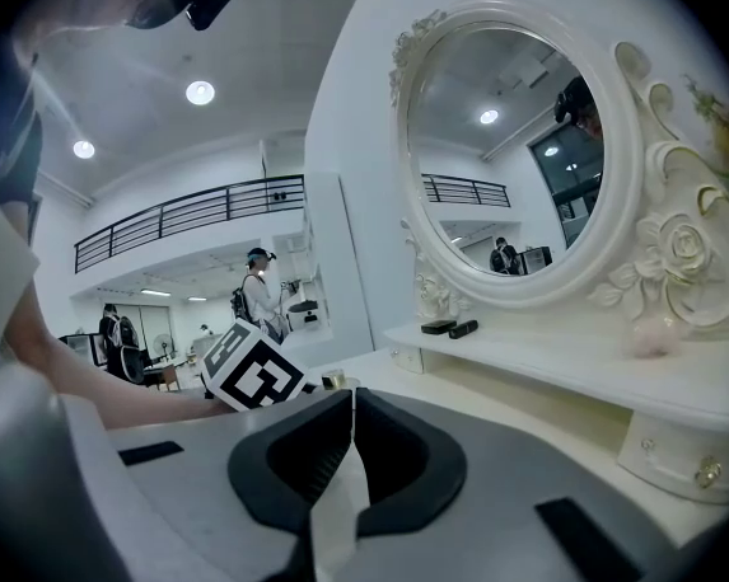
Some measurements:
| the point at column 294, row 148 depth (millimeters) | 3561 |
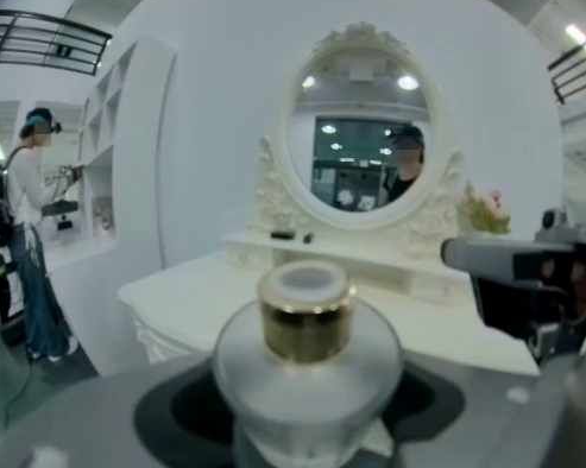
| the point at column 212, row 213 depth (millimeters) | 756 |
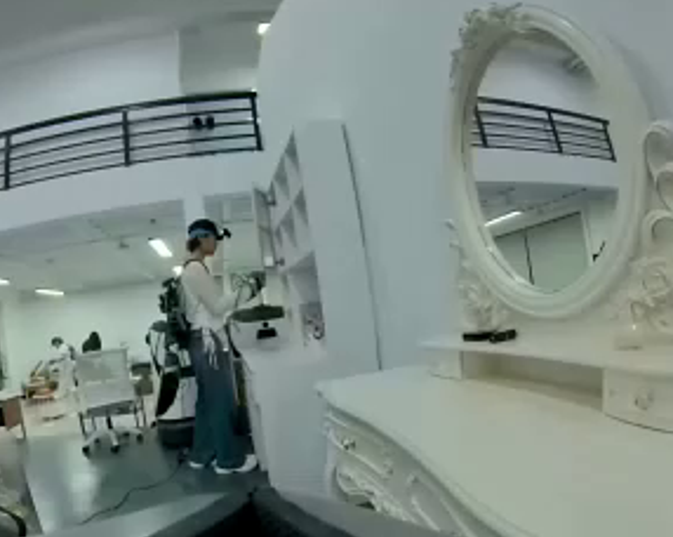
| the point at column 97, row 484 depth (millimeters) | 1717 |
